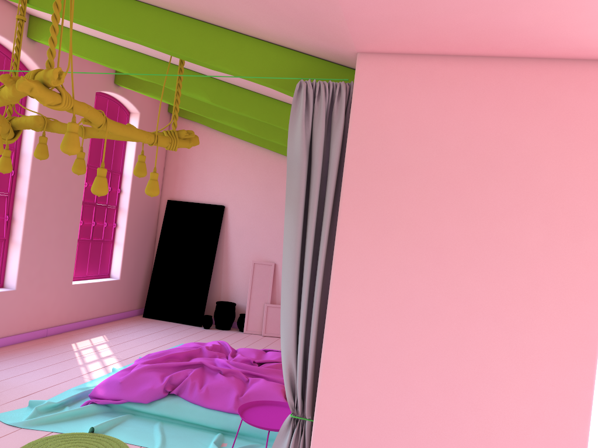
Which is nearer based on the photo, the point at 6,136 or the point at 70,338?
the point at 6,136

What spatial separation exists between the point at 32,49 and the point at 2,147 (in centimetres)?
437

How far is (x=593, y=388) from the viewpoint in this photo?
8.64 ft

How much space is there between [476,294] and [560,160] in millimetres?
826

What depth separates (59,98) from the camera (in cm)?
265

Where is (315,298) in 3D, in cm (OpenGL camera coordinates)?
(10, -40, -301)

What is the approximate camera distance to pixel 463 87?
9.30ft

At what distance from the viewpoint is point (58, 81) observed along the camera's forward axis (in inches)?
100.0

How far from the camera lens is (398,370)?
2.87m

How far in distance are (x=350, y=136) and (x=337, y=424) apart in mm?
1645

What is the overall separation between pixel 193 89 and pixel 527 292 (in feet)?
14.2

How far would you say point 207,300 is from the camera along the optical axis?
928cm

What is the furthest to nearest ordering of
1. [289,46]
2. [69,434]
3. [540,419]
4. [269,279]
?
[269,279] > [69,434] > [289,46] > [540,419]

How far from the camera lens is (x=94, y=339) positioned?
7395mm

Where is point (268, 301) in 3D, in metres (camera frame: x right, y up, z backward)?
(-0.53, -1.28, -9.19)

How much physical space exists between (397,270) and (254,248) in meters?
6.67

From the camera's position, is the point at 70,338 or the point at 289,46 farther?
the point at 70,338

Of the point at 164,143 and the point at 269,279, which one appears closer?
the point at 164,143

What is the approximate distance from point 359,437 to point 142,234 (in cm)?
732

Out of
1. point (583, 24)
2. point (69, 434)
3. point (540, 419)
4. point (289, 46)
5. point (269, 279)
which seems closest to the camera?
point (583, 24)

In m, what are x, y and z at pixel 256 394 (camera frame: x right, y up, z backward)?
(-0.39, -1.52, -4.76)

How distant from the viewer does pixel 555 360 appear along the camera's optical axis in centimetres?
268

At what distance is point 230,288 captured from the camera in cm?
951
